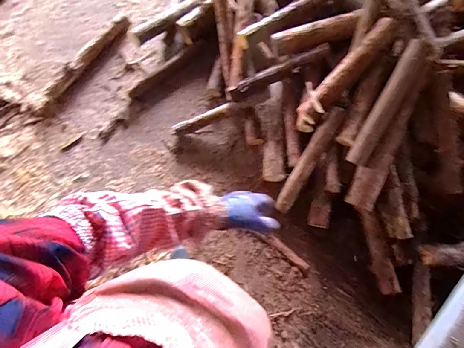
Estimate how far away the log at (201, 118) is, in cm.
147.0
